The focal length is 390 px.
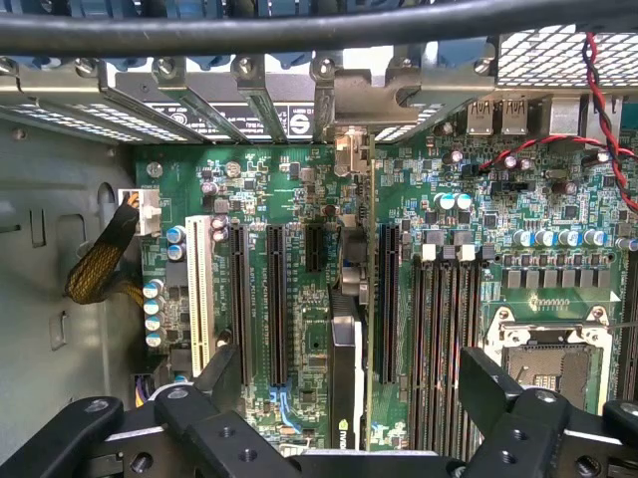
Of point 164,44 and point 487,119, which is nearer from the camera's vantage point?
point 164,44

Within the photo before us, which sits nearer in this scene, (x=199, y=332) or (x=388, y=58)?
(x=388, y=58)

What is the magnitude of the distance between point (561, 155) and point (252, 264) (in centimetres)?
18.1

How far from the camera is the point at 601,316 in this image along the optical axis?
0.737 ft

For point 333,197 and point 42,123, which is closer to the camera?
point 42,123

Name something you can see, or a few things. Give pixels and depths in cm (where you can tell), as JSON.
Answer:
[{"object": "CPU socket", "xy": [553, 344], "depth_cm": 22.5}, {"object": "gpu", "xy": [351, 330]}]

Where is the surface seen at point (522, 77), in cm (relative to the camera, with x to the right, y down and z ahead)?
(8.0, -6.5, 15.2)

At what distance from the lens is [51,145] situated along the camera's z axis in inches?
6.03

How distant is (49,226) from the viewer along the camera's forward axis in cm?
15.2

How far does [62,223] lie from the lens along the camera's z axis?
0.161 m

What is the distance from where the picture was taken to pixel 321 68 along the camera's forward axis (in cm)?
10.0

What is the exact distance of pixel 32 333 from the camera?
143 mm

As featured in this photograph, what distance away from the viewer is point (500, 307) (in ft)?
0.730

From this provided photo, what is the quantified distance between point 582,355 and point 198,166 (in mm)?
244

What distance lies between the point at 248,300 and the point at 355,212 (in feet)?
0.249

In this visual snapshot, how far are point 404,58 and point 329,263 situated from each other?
0.437 ft

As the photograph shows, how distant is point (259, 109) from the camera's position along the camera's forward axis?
0.132 metres

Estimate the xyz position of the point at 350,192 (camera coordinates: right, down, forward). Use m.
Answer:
(0.018, -0.028, 0.215)
